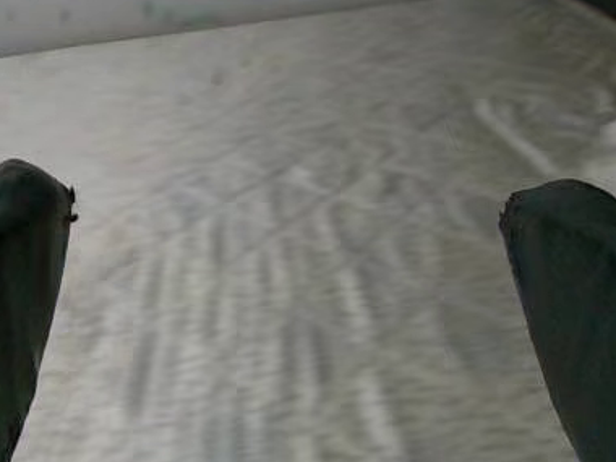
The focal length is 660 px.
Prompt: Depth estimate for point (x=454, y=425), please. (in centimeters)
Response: about 54.0 centimeters

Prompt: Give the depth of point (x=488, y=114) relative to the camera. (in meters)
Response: about 0.954 meters

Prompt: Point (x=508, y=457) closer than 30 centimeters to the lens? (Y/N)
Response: N

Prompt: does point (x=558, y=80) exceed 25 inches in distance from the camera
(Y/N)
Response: Y

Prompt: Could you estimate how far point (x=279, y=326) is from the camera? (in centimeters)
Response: about 63.6 centimeters

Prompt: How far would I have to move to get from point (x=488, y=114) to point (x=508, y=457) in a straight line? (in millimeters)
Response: about 559 millimeters

